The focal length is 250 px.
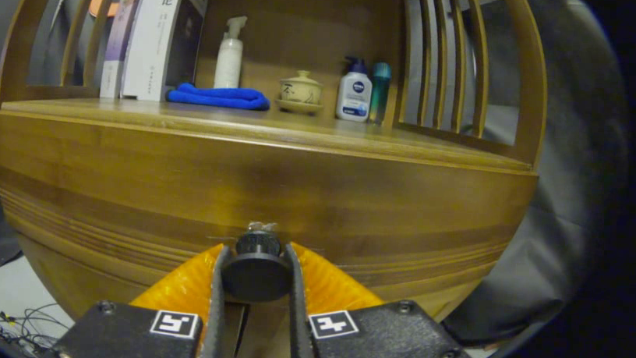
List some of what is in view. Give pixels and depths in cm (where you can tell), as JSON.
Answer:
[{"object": "drawer", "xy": [255, 191], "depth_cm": 12.9}, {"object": "knob", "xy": [256, 269], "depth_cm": 10.3}, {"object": "countertop", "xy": [239, 121]}]

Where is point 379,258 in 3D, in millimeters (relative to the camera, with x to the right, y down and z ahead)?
(45, 63, 162)

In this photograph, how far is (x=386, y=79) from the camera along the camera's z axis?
17.66 inches

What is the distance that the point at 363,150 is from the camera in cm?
13.9

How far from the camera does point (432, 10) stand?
322mm

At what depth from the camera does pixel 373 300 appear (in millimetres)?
89

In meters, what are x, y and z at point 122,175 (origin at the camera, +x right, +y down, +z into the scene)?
(-0.109, 0.002, 0.111)

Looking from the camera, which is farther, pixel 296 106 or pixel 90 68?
pixel 296 106

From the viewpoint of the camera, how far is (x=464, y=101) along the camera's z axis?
301 millimetres

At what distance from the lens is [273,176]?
0.421 feet

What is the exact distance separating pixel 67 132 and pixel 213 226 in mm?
118

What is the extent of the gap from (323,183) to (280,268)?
2.18 inches

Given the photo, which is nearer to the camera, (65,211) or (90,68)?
(65,211)

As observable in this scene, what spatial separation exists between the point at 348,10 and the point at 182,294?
569 millimetres

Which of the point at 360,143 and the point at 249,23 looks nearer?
the point at 360,143

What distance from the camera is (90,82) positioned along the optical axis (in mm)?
207

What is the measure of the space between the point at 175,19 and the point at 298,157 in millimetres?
310

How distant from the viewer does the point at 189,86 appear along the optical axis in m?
0.291
